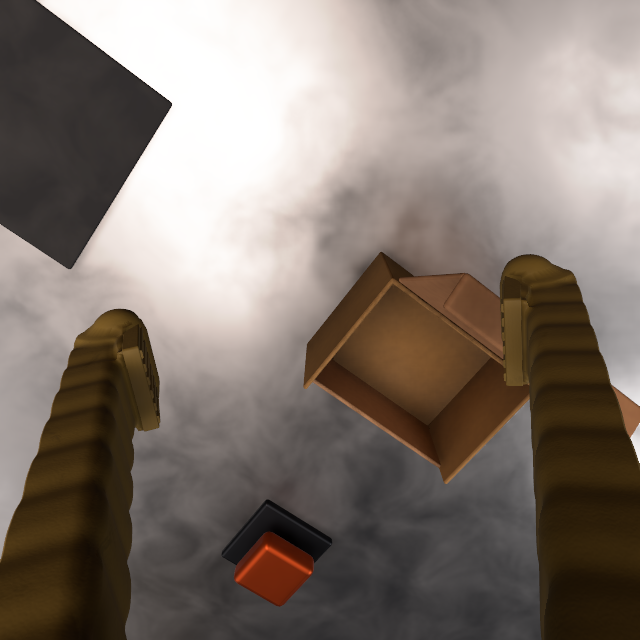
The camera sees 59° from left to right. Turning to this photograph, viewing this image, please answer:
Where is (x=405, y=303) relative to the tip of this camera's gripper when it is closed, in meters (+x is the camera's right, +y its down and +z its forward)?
(0.061, -0.015, 0.178)

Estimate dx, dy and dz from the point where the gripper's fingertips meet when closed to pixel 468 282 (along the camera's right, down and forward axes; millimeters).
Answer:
(63, -20, 12)

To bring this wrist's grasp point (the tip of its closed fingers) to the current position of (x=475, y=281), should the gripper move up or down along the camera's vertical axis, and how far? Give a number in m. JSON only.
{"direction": "up", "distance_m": 0.020}

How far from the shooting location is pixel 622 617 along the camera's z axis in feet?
0.235

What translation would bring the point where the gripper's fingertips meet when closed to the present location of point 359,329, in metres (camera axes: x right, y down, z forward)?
(0.028, 0.004, 0.185)

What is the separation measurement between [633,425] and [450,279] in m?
0.111

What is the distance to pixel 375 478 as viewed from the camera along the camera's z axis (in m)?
0.465

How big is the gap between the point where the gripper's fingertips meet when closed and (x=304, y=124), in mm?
194

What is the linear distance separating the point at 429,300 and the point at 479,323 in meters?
0.080

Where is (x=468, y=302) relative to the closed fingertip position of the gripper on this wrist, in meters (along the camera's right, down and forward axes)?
(0.063, -0.011, 0.012)

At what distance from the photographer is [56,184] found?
1.260 ft

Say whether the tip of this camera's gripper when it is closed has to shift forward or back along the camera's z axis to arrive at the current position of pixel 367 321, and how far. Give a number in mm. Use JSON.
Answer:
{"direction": "forward", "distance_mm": 183}

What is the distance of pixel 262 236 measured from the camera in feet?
1.311

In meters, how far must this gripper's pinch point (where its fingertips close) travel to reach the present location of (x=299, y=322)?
0.188

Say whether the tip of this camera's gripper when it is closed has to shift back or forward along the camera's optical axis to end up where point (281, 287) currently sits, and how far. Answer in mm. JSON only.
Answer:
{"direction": "forward", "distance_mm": 178}

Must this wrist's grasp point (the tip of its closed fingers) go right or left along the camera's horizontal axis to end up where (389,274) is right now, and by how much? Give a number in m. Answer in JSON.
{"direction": "right", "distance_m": 0.040}

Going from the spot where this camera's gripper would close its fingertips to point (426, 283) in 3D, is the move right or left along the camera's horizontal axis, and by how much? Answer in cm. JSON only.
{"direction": "right", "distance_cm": 5.4}

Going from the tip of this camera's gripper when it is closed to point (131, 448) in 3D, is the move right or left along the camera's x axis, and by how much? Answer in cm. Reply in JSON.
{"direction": "left", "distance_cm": 6.0}

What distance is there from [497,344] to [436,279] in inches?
1.81

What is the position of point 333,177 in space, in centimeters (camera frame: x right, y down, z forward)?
(0.9, -9.8, 38.6)
